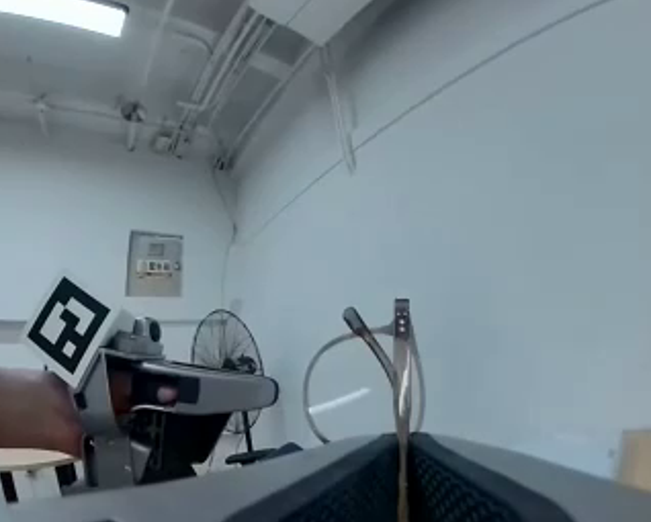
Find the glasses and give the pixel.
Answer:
[404, 365]

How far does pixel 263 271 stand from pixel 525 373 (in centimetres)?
202.1

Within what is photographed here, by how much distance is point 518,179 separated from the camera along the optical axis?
0.90m

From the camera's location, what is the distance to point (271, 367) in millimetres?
2263

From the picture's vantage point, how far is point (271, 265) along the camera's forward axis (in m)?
2.36

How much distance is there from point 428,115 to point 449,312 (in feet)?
2.87

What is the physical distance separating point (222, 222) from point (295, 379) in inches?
71.21

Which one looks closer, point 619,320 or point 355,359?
point 619,320

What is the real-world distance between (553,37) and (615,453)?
1344 millimetres

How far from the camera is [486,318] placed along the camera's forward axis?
95.1cm

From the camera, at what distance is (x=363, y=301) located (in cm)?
148.3

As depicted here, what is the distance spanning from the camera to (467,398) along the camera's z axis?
0.97m

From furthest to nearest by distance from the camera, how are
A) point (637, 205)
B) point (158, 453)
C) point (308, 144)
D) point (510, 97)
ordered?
point (308, 144), point (510, 97), point (637, 205), point (158, 453)

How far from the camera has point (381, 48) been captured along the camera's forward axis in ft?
5.36

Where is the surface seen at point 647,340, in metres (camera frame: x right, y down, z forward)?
(0.839, 0.205, 0.514)

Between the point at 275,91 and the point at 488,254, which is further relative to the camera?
the point at 275,91

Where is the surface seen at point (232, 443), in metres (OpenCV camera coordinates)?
(-0.831, 1.466, 2.354)

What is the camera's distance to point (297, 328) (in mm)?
1969
